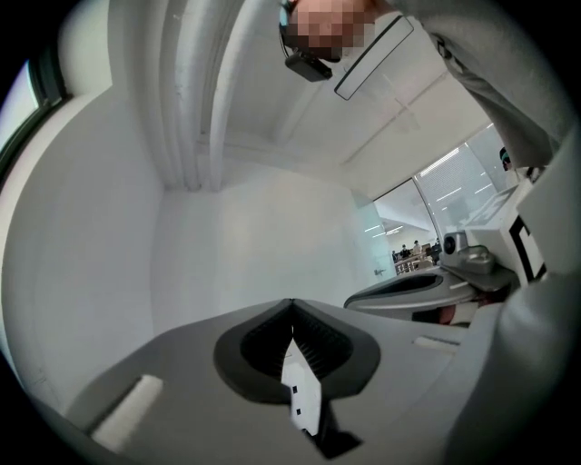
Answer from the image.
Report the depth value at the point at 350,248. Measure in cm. 170.2 centimetres
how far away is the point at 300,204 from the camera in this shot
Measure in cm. 156.9 centimetres
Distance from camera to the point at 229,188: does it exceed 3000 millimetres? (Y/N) N
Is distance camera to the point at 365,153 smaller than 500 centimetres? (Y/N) Y
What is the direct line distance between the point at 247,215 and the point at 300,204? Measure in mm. 627 millimetres
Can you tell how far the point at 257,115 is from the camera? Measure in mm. 1617 millimetres
